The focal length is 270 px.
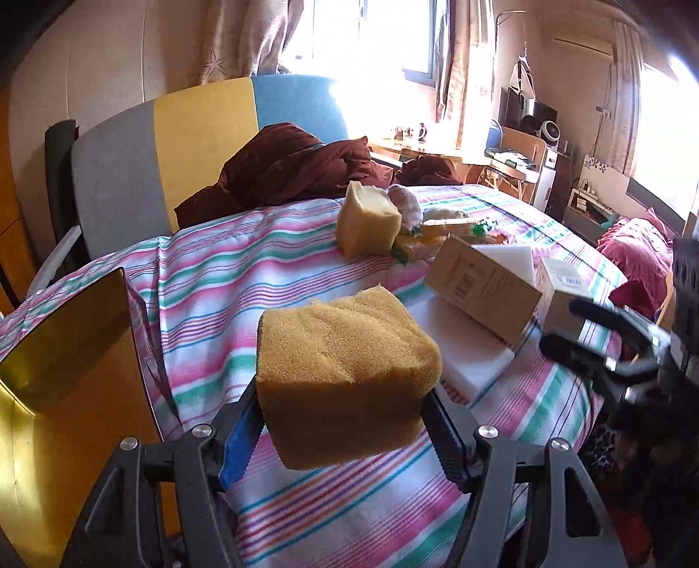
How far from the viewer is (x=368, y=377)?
86mm

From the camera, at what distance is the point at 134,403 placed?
0.162 meters

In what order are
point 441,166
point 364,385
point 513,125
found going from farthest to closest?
1. point 513,125
2. point 441,166
3. point 364,385

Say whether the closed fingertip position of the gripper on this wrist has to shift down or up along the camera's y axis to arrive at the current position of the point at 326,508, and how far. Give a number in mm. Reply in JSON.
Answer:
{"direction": "down", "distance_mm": 83}

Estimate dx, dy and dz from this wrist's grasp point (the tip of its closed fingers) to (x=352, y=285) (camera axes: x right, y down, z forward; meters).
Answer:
(0.010, -0.057, 0.160)

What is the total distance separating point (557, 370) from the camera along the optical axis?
0.196 metres

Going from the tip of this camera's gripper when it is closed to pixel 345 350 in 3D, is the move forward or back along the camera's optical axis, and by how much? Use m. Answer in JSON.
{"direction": "back", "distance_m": 0.033}

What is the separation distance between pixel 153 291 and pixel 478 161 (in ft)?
4.527

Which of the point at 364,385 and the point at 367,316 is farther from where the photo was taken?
the point at 367,316

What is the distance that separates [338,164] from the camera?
435mm

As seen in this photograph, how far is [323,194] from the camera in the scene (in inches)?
18.72

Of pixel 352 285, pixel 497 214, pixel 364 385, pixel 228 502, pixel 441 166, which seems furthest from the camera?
pixel 441 166

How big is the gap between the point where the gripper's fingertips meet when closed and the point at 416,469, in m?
0.084

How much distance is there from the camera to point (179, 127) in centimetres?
64.4

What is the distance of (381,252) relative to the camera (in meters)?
0.332

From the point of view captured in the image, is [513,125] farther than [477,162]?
Yes

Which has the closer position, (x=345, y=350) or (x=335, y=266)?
(x=345, y=350)

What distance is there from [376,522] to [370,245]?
0.285 m

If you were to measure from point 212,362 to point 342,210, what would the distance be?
0.800 feet

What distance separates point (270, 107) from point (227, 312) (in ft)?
2.982

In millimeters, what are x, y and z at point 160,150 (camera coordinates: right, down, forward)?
(-626, -532, 646)

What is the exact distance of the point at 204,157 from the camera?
735 millimetres

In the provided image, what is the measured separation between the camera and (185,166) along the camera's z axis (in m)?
0.717

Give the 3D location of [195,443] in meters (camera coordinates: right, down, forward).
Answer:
(-0.044, 0.041, 0.063)

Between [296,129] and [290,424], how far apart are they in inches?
21.90

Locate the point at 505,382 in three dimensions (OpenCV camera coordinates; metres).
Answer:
(0.136, 0.065, 0.190)
